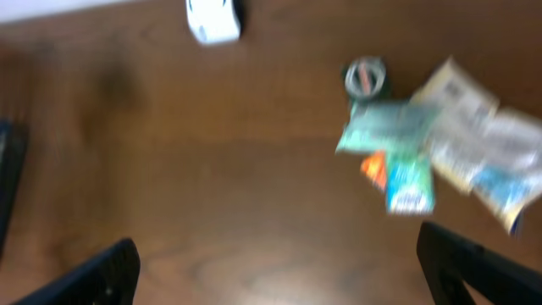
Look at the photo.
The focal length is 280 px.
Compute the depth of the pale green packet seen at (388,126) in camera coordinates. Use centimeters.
36.6
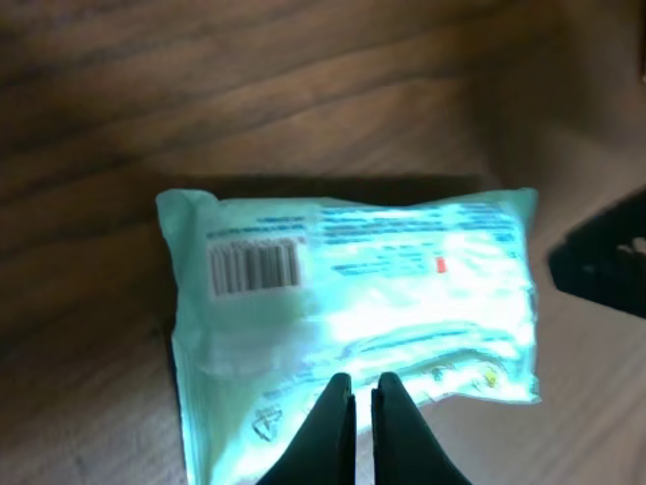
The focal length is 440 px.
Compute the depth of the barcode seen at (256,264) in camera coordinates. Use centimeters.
11.5
